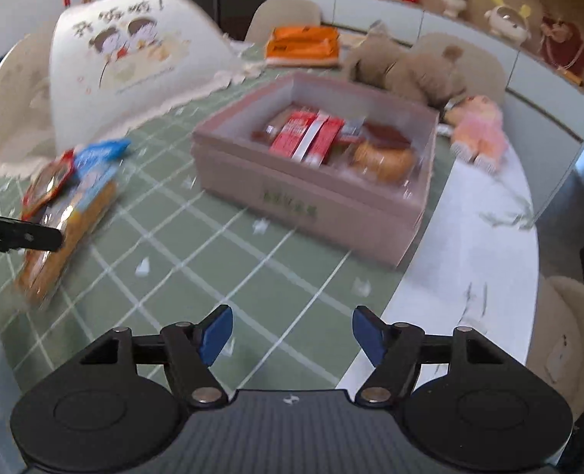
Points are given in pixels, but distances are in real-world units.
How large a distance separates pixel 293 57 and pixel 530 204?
50.8 centimetres

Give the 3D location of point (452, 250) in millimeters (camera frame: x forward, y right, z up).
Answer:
(242, 152, -12)

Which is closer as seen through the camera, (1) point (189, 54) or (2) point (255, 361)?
(2) point (255, 361)

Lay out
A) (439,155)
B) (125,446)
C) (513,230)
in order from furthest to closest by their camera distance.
(439,155)
(513,230)
(125,446)

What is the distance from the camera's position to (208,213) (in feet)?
0.838

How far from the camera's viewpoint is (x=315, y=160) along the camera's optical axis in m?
0.273

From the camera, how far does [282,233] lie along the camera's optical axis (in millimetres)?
244

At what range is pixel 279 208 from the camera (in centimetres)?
23.9

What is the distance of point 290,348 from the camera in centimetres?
18.3

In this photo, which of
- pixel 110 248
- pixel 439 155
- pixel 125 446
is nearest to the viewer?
pixel 125 446

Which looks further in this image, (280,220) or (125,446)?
(280,220)

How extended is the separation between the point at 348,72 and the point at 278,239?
39.1 centimetres

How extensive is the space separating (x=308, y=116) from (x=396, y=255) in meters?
0.192

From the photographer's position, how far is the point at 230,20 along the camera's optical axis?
4.488ft

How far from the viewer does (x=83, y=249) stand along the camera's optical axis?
0.221m

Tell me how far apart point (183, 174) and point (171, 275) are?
0.127 metres

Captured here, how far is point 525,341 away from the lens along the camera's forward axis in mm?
173

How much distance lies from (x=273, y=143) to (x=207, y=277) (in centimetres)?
16.9

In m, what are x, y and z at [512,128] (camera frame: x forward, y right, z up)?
(0.860, 0.907, 0.456)

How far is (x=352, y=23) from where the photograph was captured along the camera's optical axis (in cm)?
102.4

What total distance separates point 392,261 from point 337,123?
0.559 feet

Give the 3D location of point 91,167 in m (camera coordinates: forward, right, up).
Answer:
(0.268, -0.235, 0.084)

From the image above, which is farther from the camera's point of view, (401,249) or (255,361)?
(401,249)
